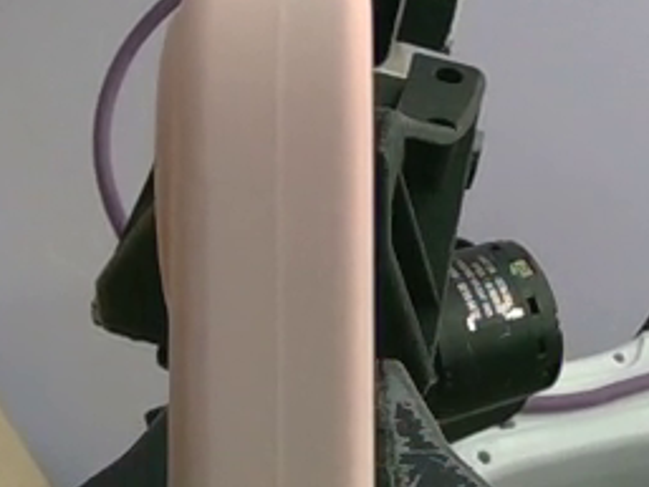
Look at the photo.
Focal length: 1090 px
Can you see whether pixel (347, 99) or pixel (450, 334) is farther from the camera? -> Between pixel (347, 99) and pixel (450, 334), the one lying at greater depth is pixel (450, 334).
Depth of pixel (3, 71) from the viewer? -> Seen from the camera, pixel (3, 71) lies at a depth of 0.814 m.
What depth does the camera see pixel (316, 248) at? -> The range from the camera to pixel (316, 248) is 0.068 m.
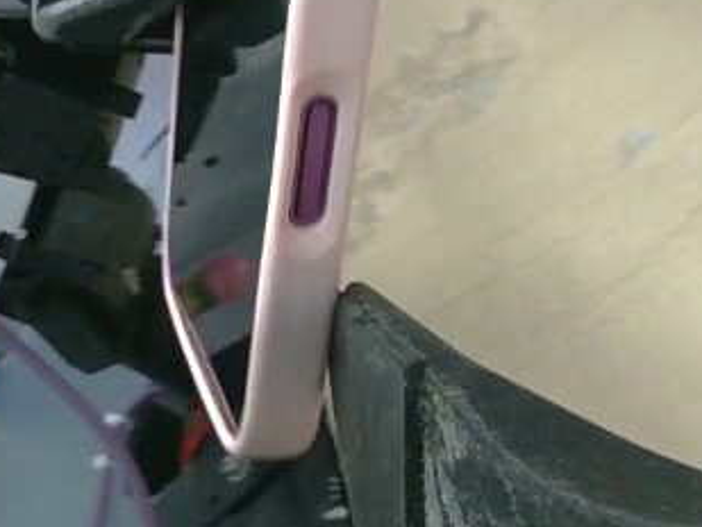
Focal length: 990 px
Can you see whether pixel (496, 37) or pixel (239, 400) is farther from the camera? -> Between pixel (496, 37) and pixel (239, 400), the one lying at greater depth is pixel (496, 37).
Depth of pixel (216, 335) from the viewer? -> Seen from the camera, pixel (216, 335) lies at a depth of 0.177 m.
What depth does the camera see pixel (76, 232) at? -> The range from the camera to pixel (76, 232) is 0.450 m.
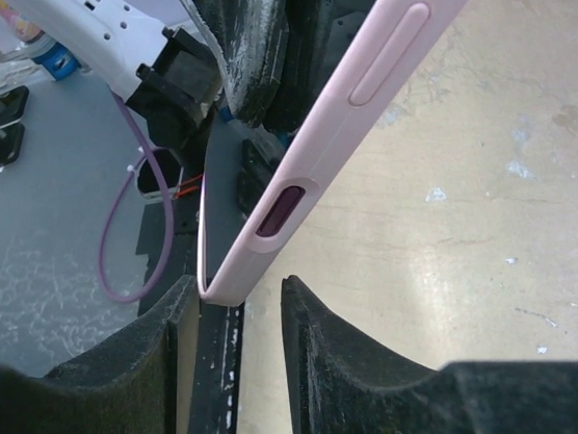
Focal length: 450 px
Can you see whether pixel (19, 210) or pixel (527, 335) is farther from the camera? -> Between pixel (19, 210) and pixel (527, 335), the one lying at greater depth is pixel (19, 210).
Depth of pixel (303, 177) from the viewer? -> Seen from the camera, pixel (303, 177) lies at a depth of 0.093 m.
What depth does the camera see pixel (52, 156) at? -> The range from the camera to pixel (52, 156) is 0.627 m.
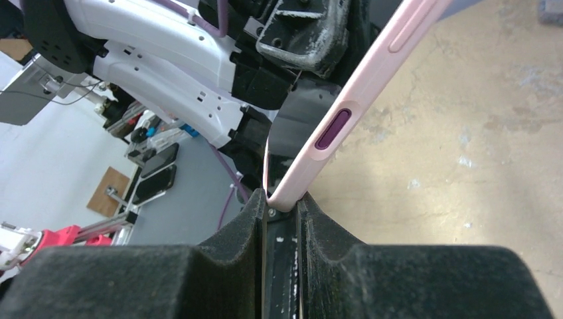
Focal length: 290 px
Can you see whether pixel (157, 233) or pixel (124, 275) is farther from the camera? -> Between pixel (157, 233) and pixel (124, 275), the one lying at greater depth is pixel (157, 233).
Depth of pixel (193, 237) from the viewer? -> Seen from the camera, pixel (193, 237) lies at a depth of 0.591 m.
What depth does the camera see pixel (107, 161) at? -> The range from the camera to pixel (107, 161) is 2.778 m.
